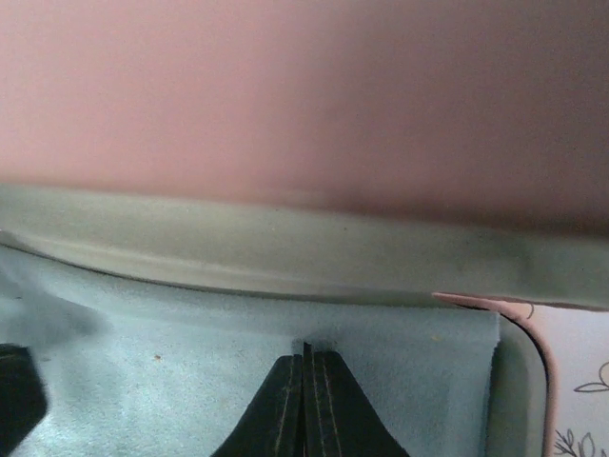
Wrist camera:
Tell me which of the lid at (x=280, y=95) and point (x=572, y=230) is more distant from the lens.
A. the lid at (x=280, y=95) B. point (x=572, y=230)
A. the lid at (x=280, y=95)
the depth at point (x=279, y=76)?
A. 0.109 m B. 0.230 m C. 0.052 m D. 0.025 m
A. 0.109 m
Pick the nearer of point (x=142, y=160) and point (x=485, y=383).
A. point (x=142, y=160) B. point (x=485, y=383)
B. point (x=485, y=383)
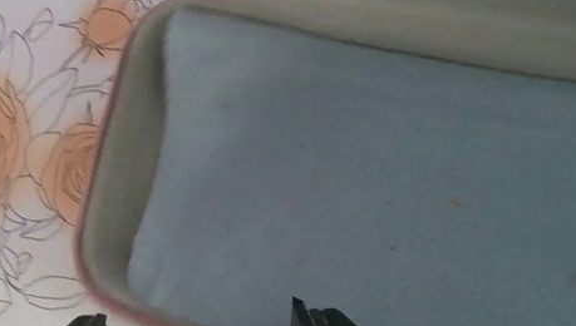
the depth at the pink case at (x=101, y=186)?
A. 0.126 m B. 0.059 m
A. 0.126 m
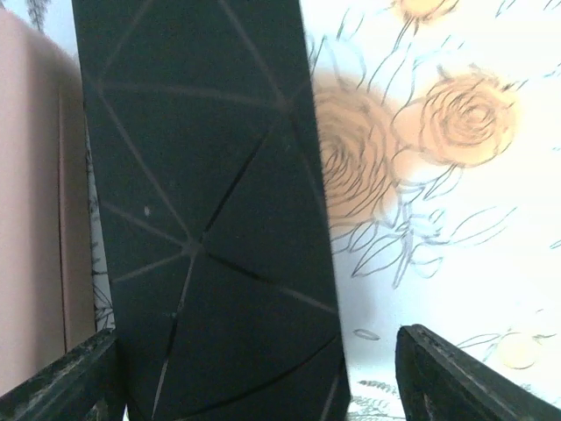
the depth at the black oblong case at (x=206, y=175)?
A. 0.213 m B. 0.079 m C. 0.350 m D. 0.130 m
B. 0.079 m
